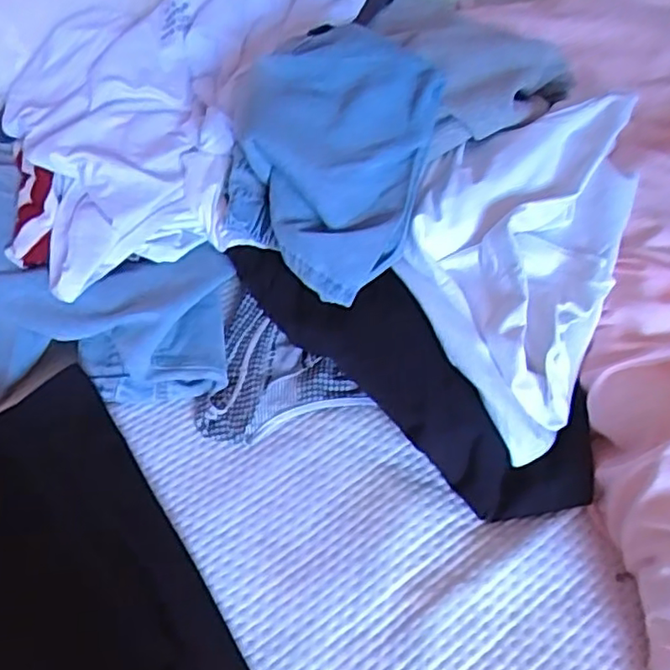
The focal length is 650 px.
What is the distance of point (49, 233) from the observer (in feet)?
2.005

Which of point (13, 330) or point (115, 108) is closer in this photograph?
point (13, 330)

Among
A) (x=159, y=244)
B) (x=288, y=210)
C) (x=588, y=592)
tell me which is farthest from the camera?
(x=159, y=244)

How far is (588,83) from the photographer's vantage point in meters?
0.689

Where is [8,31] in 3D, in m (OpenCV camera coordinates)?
(-0.371, -0.345, 0.738)

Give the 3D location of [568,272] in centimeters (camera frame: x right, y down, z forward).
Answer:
(19.5, -5.2, 54.2)

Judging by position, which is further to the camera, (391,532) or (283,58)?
(283,58)

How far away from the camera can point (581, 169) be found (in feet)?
1.867

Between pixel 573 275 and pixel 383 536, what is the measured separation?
0.264 meters

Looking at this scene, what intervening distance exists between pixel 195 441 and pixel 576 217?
0.388 m

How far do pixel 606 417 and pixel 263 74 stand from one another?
1.397 feet

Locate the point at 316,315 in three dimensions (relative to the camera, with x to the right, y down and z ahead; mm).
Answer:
(-16, -17, 567)

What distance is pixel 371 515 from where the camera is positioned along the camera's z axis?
0.523m

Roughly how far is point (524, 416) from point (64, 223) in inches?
17.71

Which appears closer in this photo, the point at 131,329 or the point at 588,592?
the point at 588,592

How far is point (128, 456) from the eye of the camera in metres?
0.555

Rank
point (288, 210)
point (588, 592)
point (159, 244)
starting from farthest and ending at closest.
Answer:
point (159, 244), point (288, 210), point (588, 592)

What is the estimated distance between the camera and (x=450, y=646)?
0.465 m

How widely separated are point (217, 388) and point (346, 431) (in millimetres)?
123

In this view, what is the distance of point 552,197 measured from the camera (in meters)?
0.553

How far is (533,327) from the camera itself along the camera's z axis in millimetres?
527

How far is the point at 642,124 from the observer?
646 millimetres

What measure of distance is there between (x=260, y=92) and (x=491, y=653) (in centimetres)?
50.8
